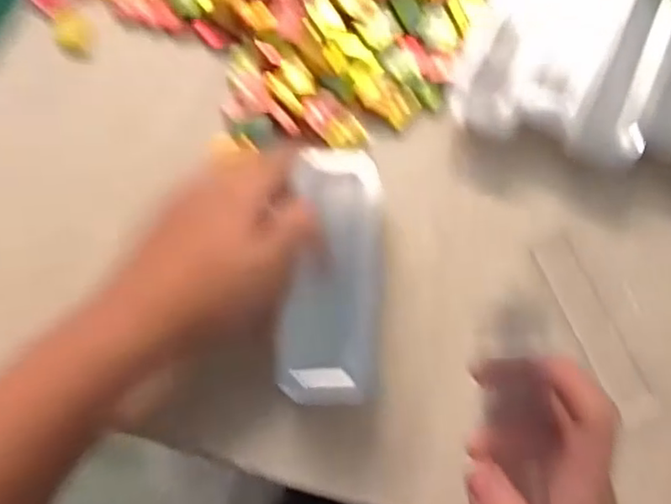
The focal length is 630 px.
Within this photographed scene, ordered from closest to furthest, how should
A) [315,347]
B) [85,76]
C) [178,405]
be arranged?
[315,347], [178,405], [85,76]

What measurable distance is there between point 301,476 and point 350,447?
0.032 m

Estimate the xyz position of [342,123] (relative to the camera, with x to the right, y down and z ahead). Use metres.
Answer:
(0.009, -0.090, 0.445)

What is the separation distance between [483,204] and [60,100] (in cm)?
32.0

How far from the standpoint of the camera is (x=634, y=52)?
15.25 inches

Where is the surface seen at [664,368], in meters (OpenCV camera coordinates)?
(0.205, 0.073, 0.361)

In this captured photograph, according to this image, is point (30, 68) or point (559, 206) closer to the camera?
point (559, 206)

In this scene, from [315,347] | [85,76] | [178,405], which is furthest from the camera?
[85,76]

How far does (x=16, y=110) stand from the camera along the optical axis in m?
0.516

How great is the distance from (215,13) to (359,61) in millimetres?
118

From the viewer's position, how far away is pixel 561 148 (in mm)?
396

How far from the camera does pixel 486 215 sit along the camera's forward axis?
40.8 centimetres

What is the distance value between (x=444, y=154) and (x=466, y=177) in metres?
0.025

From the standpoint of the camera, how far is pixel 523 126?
40.7cm

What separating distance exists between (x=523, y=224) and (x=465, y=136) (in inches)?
2.97

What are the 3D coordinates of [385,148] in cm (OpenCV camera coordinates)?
(3.9, -7.3, 44.7)

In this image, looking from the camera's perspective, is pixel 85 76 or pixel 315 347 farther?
pixel 85 76

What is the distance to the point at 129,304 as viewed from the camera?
35.6cm

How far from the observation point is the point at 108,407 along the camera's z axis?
0.367 meters

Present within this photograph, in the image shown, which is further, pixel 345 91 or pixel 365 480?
pixel 345 91

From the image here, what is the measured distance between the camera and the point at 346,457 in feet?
1.258

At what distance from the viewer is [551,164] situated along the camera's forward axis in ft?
1.315

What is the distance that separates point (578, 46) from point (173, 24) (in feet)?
0.977
